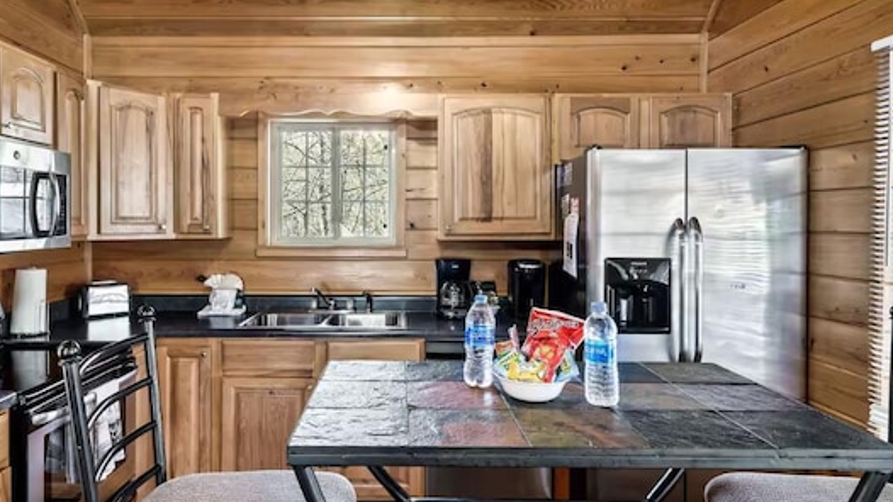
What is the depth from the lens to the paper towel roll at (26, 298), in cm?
259.0
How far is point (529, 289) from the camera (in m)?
3.238
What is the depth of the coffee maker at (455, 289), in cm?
333.4
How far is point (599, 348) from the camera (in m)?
1.433
